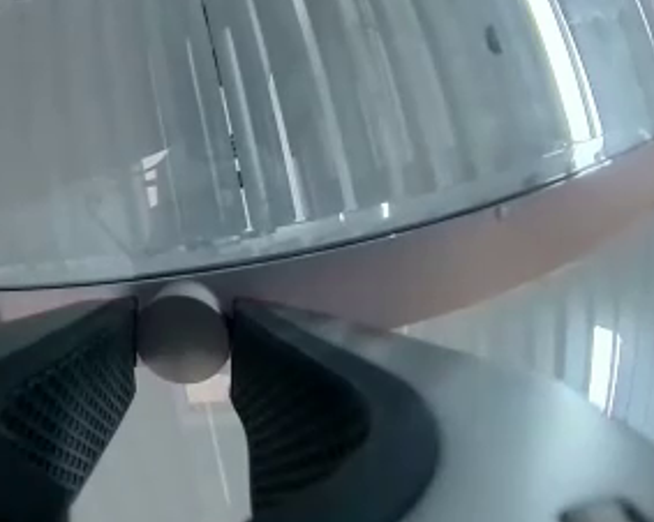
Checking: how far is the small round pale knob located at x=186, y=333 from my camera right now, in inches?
4.4 in
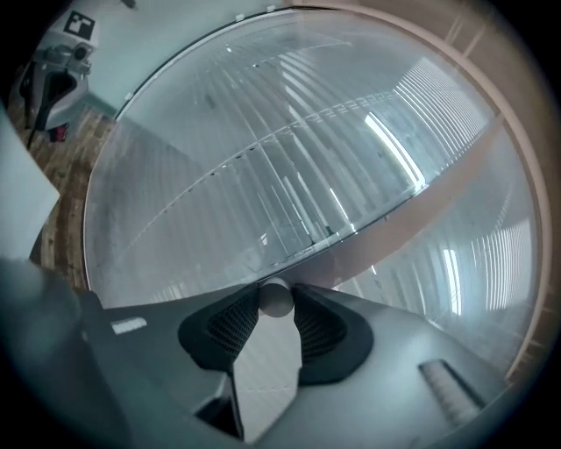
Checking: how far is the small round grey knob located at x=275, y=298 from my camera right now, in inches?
4.1 in
